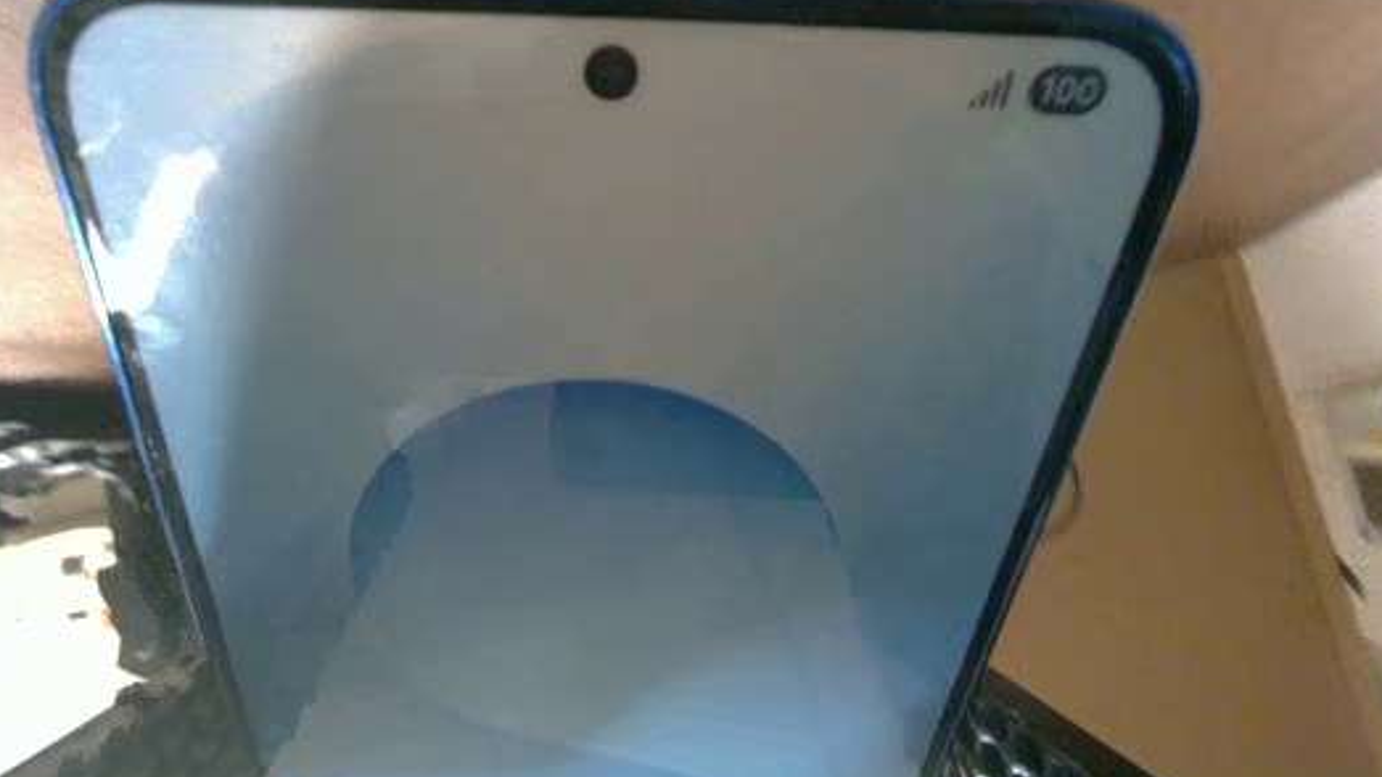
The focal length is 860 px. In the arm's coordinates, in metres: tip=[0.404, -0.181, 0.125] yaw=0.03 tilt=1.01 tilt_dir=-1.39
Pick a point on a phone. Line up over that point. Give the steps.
Phone: pixel (617, 276)
Going straight down, the gripper lands at: (600, 702)
Offset right in the image ~ 0.010 m
Offset up in the image ~ 0.038 m
Image right, in the arm's axes = (cos(yaw), sin(yaw)) = (cos(0.03), sin(0.03)) = (1.000, 0.030)
Image up, in the arm's axes = (-sin(yaw), cos(yaw)) = (-0.030, 1.000)
Move = offset right * image right + offset up * image up = 0.010 * (1.000, 0.030) + 0.038 * (-0.030, 1.000) = (0.009, 0.038) m
Target = tip + move = (0.404, -0.181) + (0.009, 0.038) = (0.413, -0.143) m
Distance to move = sqrt(0.009**2 + 0.038**2) = 0.039 m
Already lined up (within 0.02 m)? 0.039 >= 0.02, so no
